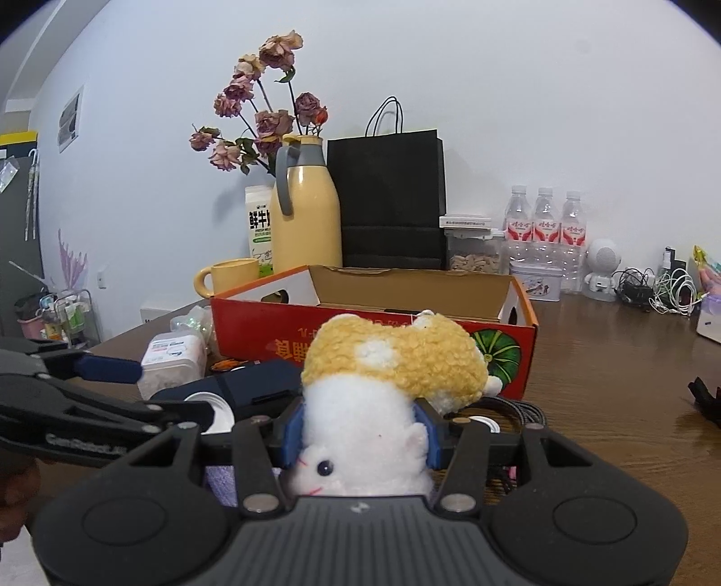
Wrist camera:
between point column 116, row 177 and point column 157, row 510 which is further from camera Point column 116, row 177
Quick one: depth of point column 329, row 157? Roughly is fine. 682 mm
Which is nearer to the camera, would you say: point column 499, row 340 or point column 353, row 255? Point column 499, row 340
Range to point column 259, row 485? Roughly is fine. 62 mm
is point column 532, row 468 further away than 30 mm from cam Yes
